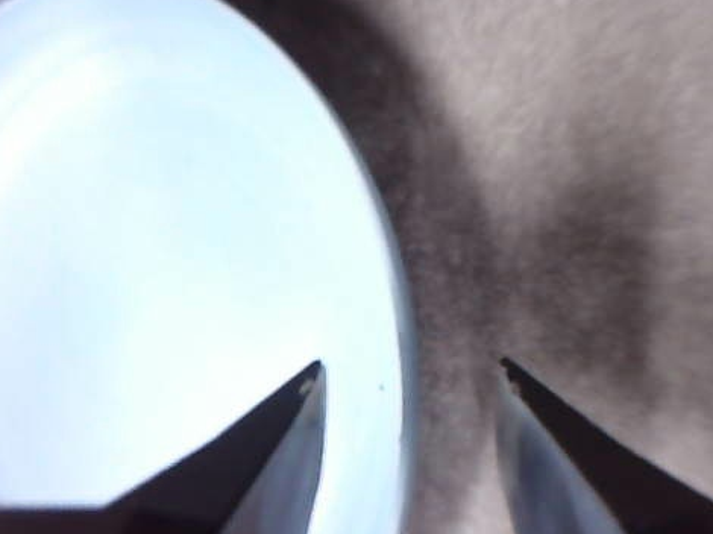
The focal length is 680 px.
Query: distance from camera to the blue plate at (126, 264)? (in inches)
Result: 8.1 inches.
Query: What depth would a depth sensor at the camera report for the spot at pixel (254, 2)? (in inches)
Result: 7.2 inches.
Query: How far does the camera sit from the spot at pixel (618, 222)? (in inches)
Result: 5.3 inches.
Query: the camera and the spot at pixel (560, 319) more than 2.3 inches apart?
Result: Yes.
